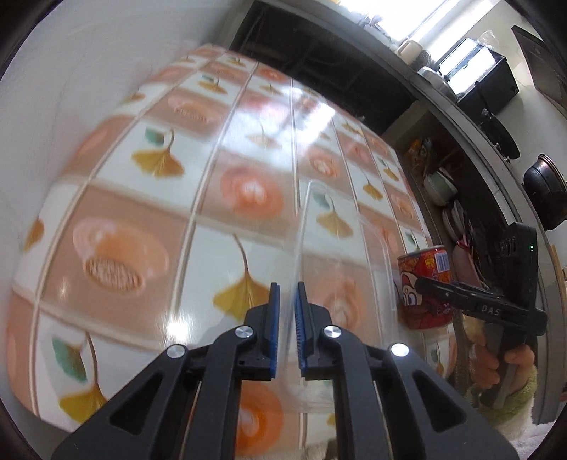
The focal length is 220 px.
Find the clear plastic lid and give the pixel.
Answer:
(340, 283)

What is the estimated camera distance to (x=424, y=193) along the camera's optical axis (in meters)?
0.858

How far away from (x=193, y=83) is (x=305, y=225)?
0.289 metres

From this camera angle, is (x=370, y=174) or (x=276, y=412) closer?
(x=276, y=412)

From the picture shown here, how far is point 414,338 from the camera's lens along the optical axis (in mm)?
225

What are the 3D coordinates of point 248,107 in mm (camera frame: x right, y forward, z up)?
(-54, 293, 202)

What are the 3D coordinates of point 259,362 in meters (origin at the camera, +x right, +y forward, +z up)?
(-0.008, 0.070, -0.045)

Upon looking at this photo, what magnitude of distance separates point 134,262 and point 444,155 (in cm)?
145.0

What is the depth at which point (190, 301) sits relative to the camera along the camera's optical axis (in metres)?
0.137

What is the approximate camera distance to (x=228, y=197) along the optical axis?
19.6cm

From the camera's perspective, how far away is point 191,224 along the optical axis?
6.50 inches

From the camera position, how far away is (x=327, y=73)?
1093 mm

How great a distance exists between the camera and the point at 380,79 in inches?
40.81

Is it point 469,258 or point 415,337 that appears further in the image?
point 469,258

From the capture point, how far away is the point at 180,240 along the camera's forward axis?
0.154 meters

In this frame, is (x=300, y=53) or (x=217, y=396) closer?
(x=217, y=396)

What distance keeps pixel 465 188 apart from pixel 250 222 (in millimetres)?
1444

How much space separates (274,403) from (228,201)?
175 mm
